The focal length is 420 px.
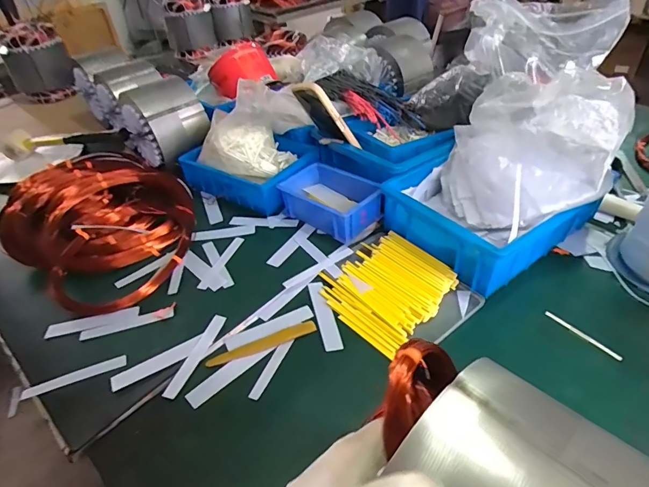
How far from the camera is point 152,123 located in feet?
2.35

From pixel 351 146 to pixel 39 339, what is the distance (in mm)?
501

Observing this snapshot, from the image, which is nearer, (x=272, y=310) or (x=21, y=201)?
(x=272, y=310)

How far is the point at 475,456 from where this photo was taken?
8.03 inches

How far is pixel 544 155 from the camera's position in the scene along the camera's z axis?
505 millimetres

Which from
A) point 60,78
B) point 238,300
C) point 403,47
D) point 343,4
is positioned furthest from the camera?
point 343,4

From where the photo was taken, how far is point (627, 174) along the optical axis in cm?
72.8

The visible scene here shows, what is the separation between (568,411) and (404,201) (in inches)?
15.15

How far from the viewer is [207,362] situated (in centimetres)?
47.5

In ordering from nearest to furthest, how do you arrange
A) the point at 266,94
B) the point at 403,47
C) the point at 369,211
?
the point at 369,211 < the point at 266,94 < the point at 403,47

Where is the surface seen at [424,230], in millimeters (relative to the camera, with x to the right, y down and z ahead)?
(134, -17, 564)

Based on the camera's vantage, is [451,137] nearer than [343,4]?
Yes

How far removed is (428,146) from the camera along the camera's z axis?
657 mm

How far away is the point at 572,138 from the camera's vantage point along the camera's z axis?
1.556 feet

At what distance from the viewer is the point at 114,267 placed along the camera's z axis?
2.058 feet

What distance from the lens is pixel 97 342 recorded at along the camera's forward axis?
516 millimetres

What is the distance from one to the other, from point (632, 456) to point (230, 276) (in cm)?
47.7

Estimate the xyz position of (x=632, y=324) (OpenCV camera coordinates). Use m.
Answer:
(0.363, 0.095, 0.498)

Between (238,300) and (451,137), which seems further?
(451,137)

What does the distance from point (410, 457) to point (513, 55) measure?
65.8 centimetres

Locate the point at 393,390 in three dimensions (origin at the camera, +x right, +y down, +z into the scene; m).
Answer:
(0.043, 0.090, 0.260)

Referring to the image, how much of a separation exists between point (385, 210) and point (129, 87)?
54.9 cm

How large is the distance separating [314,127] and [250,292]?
0.33 meters
